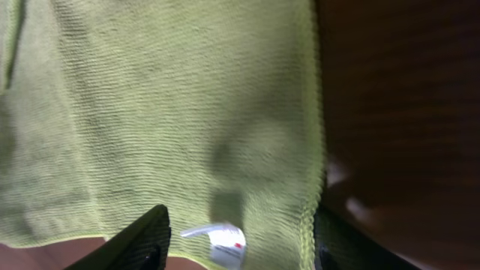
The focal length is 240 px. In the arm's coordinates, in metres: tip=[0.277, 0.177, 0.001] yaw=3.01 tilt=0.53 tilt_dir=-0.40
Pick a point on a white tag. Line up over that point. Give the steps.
White tag: at (226, 235)
Spot straight below the gripper: (250, 208)
Gap right in the picture ≈ -0.013 m
Gap up in the picture ≈ -0.020 m
Picture right, in the arm's axes = (cos(yaw), sin(yaw)) = (cos(3.01), sin(3.01)) = (-0.991, 0.131)
Picture up, in the arm's axes = (-sin(yaw), cos(yaw)) = (-0.131, -0.991)
Move = gap right * picture right + gap up * picture up = -0.013 * (-0.991, 0.131) + (-0.020) * (-0.131, -0.991) = (0.016, 0.018) m
New position = tip + move = (0.277, 0.177) + (0.016, 0.018) = (0.293, 0.195) m
Length of the move = sqrt(0.016^2 + 0.018^2) = 0.024 m
Lined up to begin with (within 0.02 m)? 0.024 >= 0.02, so no
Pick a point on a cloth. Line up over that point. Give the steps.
Cloth: at (159, 89)
Spot straight below the gripper: (250, 208)
Gap right in the picture ≈ -0.052 m
Gap up in the picture ≈ 0.048 m
Picture right, in the arm's axes = (cos(yaw), sin(yaw)) = (cos(3.01), sin(3.01)) = (-0.991, 0.131)
Picture up, in the arm's axes = (-sin(yaw), cos(yaw)) = (-0.131, -0.991)
Move = gap right * picture right + gap up * picture up = -0.052 * (-0.991, 0.131) + 0.048 * (-0.131, -0.991) = (0.045, -0.054) m
New position = tip + move = (0.277, 0.177) + (0.045, -0.054) = (0.322, 0.123) m
Length of the move = sqrt(0.045^2 + (-0.054)^2) = 0.070 m
Lined up to begin with (within 0.02 m)? 0.070 >= 0.02, so no
